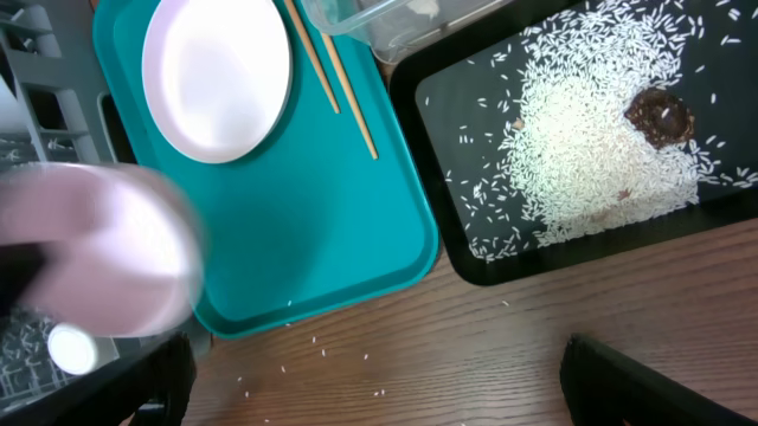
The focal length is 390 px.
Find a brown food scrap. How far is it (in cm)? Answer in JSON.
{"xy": [667, 126], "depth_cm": 26.6}
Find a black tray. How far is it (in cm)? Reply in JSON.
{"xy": [727, 206], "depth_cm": 25.7}
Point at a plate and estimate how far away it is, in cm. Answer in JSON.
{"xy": [217, 55], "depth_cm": 39.1}
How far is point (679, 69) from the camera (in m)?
0.26
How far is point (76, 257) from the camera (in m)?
0.27
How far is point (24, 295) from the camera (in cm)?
23.3
